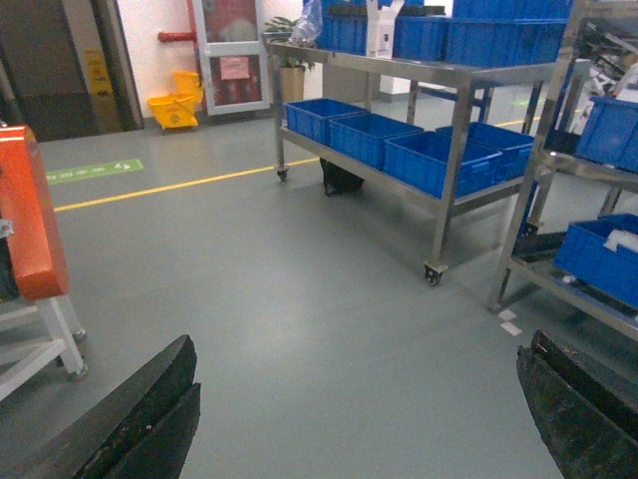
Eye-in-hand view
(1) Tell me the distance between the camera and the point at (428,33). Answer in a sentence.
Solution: Along the camera's viewing axis, the point at (428,33) is 177.3 cm out.
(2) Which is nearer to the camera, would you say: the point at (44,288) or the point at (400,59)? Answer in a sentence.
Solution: Of the point at (44,288) and the point at (400,59), the one in front from the camera's view is the point at (44,288).
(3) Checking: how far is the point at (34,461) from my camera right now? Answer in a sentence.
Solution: The point at (34,461) lies at roughly 6.6 cm from the camera.
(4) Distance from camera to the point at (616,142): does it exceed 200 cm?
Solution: Nope.
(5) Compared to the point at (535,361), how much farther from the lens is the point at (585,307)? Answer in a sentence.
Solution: Seen from the camera, the point at (585,307) lies further off than the point at (535,361) by about 121.8 cm.
